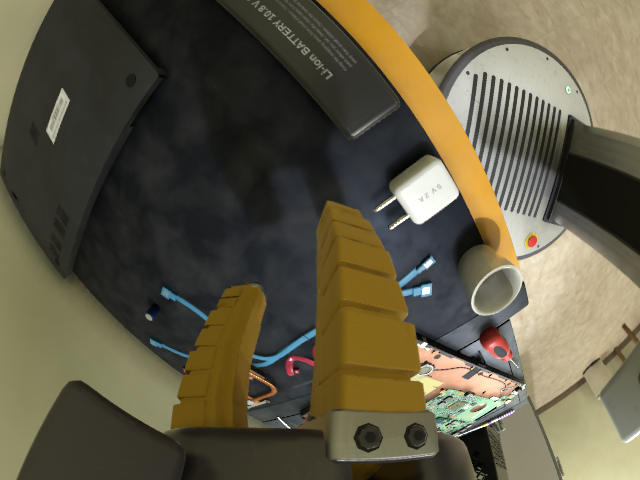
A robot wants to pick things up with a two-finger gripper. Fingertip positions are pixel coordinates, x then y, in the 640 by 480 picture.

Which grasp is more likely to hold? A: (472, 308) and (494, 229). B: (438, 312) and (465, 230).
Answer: A

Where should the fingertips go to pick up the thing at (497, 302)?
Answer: [[453, 298], [511, 245]]

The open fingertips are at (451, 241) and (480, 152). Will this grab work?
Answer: No

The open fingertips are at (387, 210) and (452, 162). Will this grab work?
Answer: Yes

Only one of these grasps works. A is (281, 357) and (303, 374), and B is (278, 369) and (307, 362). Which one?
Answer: B

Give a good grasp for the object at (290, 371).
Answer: [[279, 366], [304, 364]]

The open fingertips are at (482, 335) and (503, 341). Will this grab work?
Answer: No

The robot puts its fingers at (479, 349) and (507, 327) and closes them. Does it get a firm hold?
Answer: Yes

